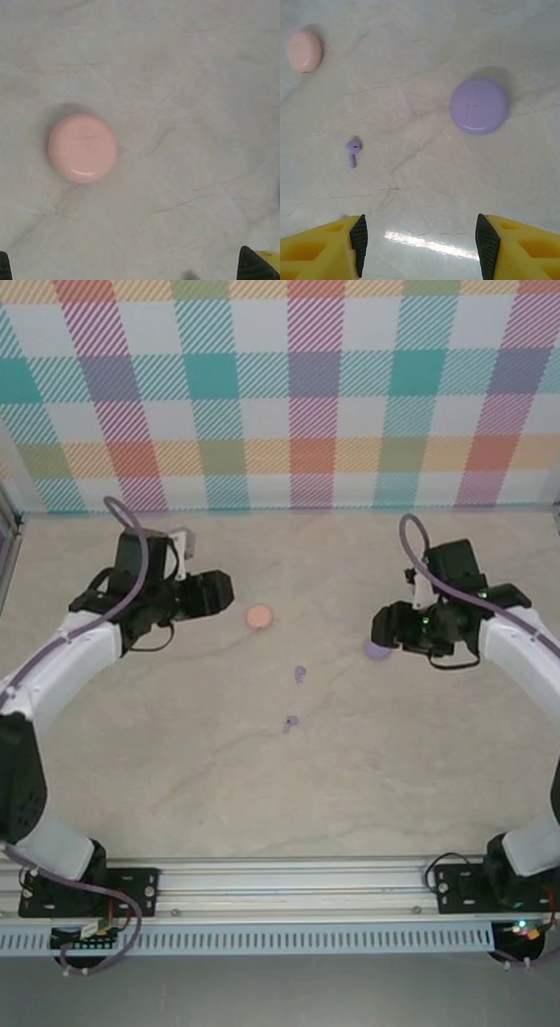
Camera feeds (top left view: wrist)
Can I get the width of the pink case at pixel 82,147? Tell me briefly. In reality, the pink case at pixel 82,147 is 4.9 cm wide.
Where along the depth axis is the pink case at pixel 82,147, counting from the camera? Tell me briefly. The distance from the camera to the pink case at pixel 82,147 is 27.0 cm.
